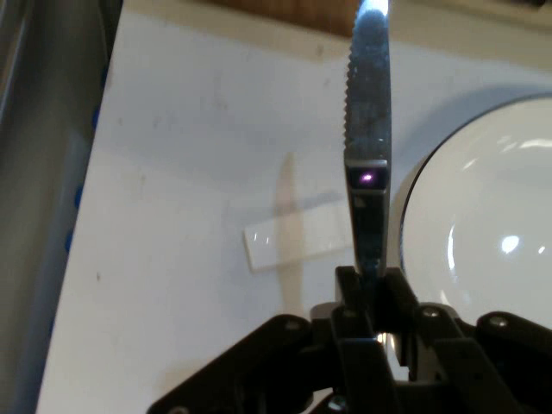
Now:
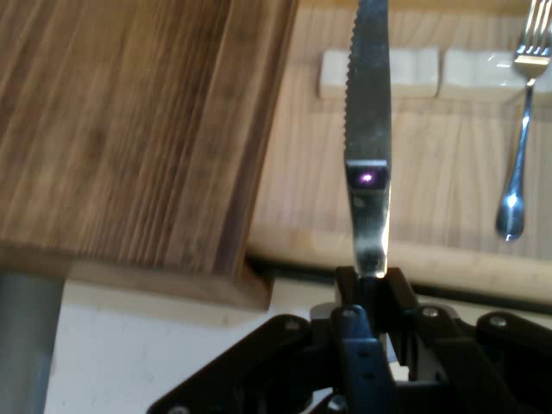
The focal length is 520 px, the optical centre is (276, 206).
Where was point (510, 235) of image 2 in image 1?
out of view
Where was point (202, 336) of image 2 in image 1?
[287, 70]
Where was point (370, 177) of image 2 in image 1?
moved
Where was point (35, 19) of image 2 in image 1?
out of view
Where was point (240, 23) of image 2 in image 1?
out of view
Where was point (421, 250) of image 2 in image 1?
out of view
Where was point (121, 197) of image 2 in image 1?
out of view
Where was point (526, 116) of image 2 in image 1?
out of view
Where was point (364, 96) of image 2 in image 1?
moved
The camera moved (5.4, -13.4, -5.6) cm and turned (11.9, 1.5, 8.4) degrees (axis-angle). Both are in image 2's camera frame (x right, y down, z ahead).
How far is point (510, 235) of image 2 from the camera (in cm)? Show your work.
In image 1: out of view, so can't triangulate
Depth by eye ≈ 42.7 cm
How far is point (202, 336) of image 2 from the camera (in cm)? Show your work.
In image 1: (287, 70)
Lens distortion: small
Corrected for the turn = (287, 70) rotated by (-11.9, -1.5, -8.4) degrees = (262, 181)
Disparity in y = 181 - 336 = -155 px
Pixels from centre = 181 - 206 = -25 px
Depth = (focal length * move down - pixels from centre * move ahead) / disparity = (520 * (-13.4) - (-25) * (-5.6)) / (-155) = (-6968 - 140) / (-155) = -7108 / (-155) = 45.9 cm
